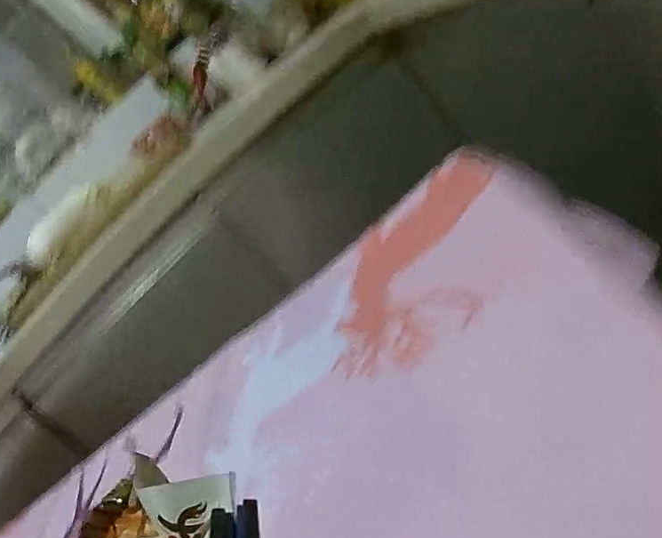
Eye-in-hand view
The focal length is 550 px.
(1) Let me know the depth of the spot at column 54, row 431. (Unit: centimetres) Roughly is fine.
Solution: 70 centimetres
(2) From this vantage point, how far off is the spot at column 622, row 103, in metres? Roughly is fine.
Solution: 0.52 metres
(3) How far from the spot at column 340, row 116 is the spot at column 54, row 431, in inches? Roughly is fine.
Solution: 25 inches
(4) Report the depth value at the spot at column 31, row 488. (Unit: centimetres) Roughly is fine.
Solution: 69 centimetres
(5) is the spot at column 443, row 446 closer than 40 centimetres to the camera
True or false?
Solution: True
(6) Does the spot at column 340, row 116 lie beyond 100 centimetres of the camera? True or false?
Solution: False
